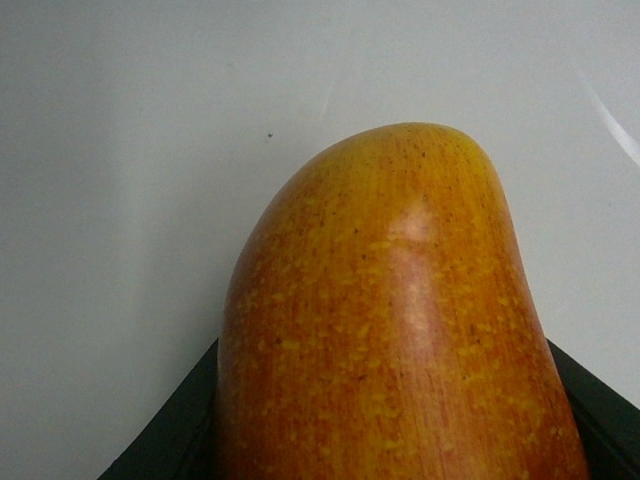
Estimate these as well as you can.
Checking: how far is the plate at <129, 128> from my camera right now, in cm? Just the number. 13.4
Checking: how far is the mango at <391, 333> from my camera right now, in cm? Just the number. 5.9
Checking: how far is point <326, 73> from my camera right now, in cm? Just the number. 15.1
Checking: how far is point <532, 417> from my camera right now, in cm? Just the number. 6.0
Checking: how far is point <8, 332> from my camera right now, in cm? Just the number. 10.9
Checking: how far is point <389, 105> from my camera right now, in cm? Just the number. 15.1
